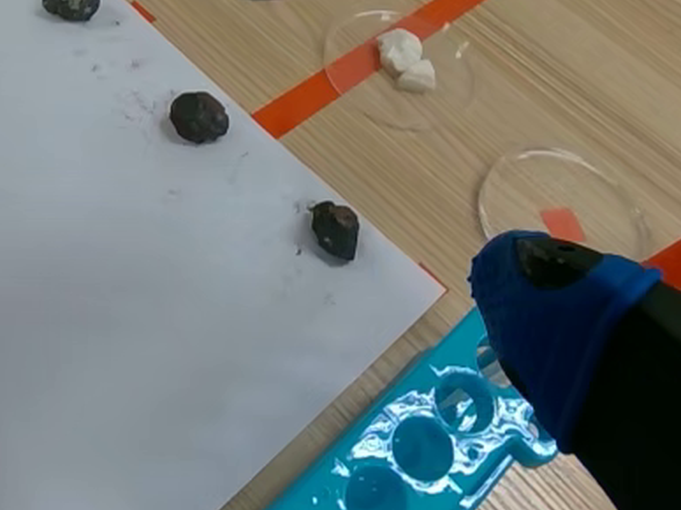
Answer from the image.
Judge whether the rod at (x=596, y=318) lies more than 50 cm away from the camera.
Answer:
No rod in view.
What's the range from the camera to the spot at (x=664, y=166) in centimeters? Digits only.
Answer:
41.5
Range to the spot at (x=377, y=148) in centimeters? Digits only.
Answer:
36.9
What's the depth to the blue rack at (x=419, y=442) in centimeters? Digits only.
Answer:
27.9
